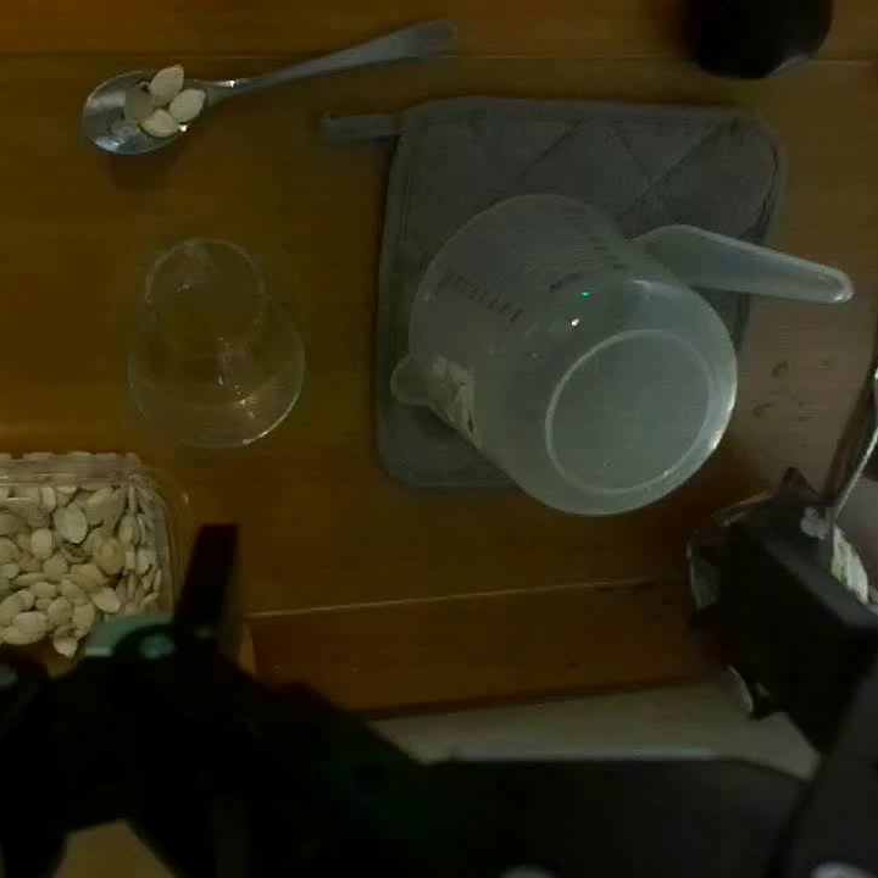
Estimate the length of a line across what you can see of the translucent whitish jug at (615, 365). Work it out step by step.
True span ≈ 15.4 cm
Endpoints: (414, 305), (733, 400)
Apparent span = √((733 − 414)² + (400 − 305)²) = 333 px
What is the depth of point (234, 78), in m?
0.407
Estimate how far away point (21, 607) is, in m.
0.461
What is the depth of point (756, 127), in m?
0.451
